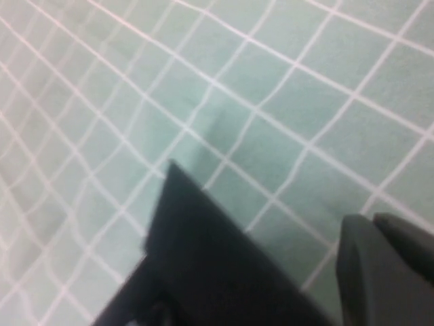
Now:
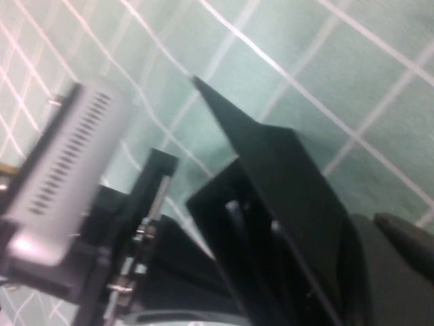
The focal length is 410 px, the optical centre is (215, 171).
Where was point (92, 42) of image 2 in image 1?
[39, 174]
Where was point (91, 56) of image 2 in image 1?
[37, 186]
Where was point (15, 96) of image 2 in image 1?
out of view
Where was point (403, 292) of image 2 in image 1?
on the gripper
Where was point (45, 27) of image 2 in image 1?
out of view
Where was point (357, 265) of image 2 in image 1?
on the gripper
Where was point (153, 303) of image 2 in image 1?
out of view
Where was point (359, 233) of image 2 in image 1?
on the gripper
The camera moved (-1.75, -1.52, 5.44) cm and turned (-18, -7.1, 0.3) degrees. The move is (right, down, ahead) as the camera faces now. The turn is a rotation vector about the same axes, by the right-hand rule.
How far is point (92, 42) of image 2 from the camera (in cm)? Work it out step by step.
Match in image 1: (39, 174)
Lens distortion: small
Corrected for the turn = (39, 174) rotated by (18, 7.1, -0.3) degrees = (90, 45)
Disparity in y = 45 − 42 = 3 px, too small to triangulate
Depth by eye ≈ 35.6 cm
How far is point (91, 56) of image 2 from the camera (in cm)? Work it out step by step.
Match in image 1: (37, 186)
Lens distortion: small
Corrected for the turn = (37, 186) rotated by (18, 7.1, -0.3) degrees = (89, 57)
Disparity in x = 89 − 91 = -2 px, too small to triangulate
Depth by eye ≈ 35.5 cm
